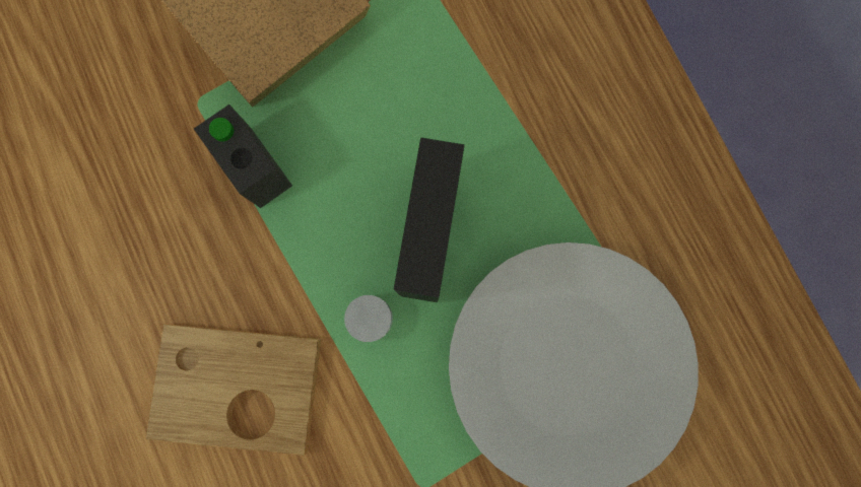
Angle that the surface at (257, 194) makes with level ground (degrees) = 90
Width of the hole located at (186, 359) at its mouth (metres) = 0.02
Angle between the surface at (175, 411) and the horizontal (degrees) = 0
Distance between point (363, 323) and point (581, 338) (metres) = 0.17
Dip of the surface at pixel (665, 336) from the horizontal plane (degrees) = 24
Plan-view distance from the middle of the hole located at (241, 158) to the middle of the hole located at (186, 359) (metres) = 0.15
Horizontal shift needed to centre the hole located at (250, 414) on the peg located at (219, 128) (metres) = 0.21
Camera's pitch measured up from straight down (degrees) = 8
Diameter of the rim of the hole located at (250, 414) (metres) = 0.04
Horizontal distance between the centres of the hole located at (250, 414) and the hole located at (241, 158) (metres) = 0.19
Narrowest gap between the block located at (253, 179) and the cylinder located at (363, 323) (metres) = 0.11
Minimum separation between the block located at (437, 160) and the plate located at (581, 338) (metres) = 0.02
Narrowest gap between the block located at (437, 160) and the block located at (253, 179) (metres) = 0.10
